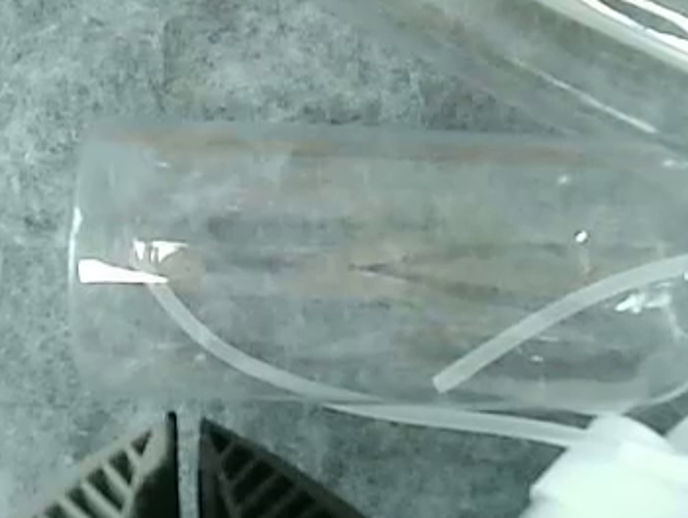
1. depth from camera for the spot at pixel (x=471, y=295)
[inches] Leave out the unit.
5.9
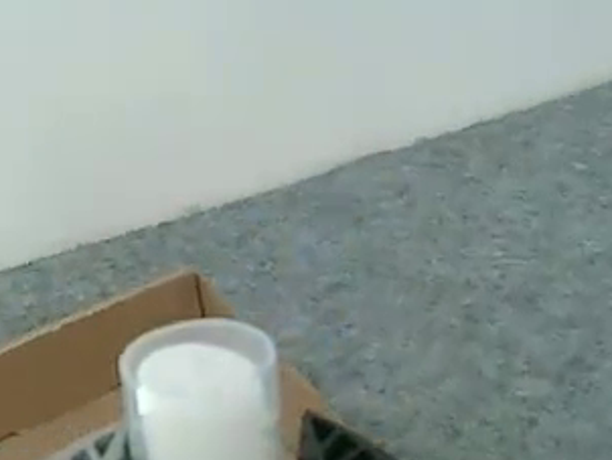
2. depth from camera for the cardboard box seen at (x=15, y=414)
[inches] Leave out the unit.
17.3
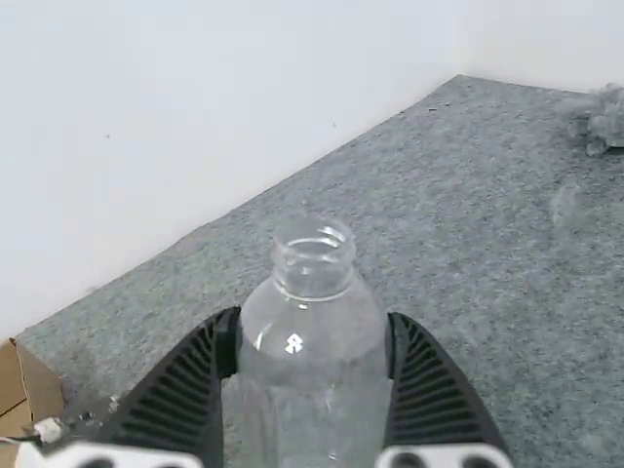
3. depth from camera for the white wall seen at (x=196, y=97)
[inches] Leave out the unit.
17.8
